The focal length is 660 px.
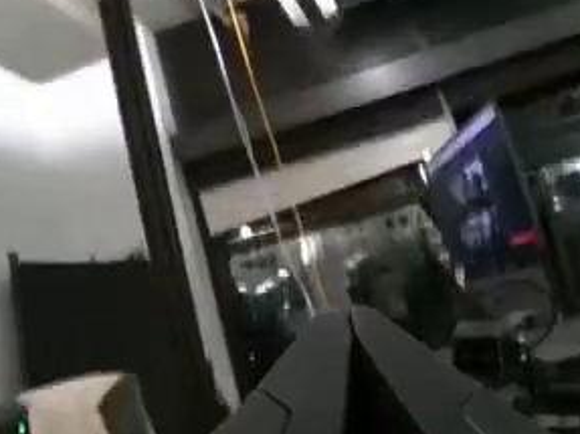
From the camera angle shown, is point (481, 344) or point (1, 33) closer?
point (481, 344)

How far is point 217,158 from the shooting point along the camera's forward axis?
393.5 cm

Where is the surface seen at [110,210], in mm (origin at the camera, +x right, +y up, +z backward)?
(-1048, 35, -3834)

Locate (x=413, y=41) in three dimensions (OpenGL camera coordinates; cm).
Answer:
(67.7, 96.5, -361.0)

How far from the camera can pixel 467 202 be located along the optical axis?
155.4 centimetres

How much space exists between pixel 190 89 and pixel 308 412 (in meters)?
4.021

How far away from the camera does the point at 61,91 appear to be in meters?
4.013

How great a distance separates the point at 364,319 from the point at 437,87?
12.262 feet

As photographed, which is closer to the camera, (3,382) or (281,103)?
(3,382)

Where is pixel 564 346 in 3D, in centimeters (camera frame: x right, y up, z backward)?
(54.9, -25.9, -130.6)

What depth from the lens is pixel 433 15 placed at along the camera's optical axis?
11.779ft

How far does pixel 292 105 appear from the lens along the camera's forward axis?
12.313 feet

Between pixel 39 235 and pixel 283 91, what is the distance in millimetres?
1585

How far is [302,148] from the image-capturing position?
381.2cm

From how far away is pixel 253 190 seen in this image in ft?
12.690

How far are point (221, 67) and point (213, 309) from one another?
4.684 ft

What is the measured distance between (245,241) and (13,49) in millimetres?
1731

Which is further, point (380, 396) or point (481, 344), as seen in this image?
point (481, 344)

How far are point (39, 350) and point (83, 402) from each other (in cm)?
143.2

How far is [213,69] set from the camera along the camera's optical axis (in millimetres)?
3937

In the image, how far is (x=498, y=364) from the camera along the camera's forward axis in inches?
24.10

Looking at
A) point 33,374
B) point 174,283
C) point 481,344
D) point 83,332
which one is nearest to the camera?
point 481,344

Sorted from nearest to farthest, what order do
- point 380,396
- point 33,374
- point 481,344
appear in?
point 380,396 < point 481,344 < point 33,374
